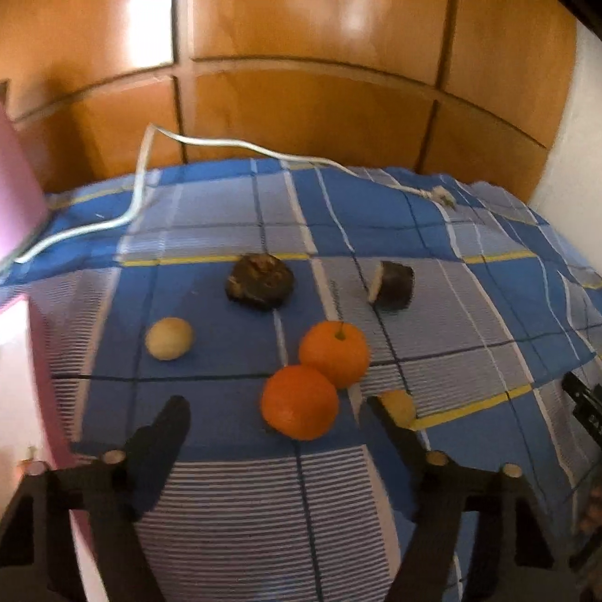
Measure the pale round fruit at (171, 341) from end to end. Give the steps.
True span ~ 2.5 cm
Edges: (158, 321), (181, 356)
Apparent span = sqrt((181 - 158)**2 + (356 - 321)**2) = 42 px
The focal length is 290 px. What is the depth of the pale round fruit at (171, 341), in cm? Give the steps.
Depth = focal length * true span / apparent span = 290 * 2.5 / 42 = 17.3 cm
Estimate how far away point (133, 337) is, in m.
0.180
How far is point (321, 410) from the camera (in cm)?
12.9
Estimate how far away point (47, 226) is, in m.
0.260
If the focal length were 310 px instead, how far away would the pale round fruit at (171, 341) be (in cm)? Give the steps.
Depth = focal length * true span / apparent span = 310 * 2.5 / 42 = 18.5 cm
